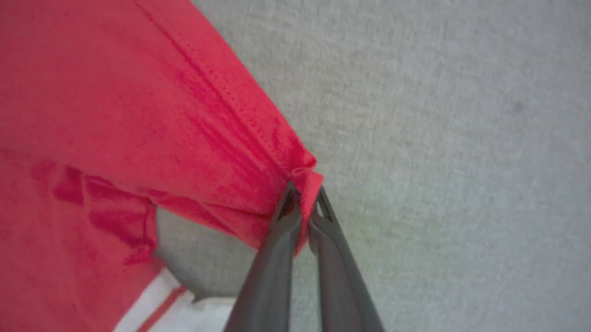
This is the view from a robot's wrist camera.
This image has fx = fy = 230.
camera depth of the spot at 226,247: 9.9 cm
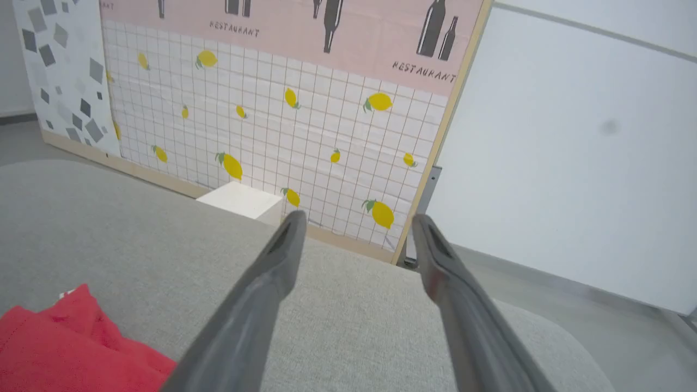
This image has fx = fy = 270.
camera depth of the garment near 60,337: 20.3 cm
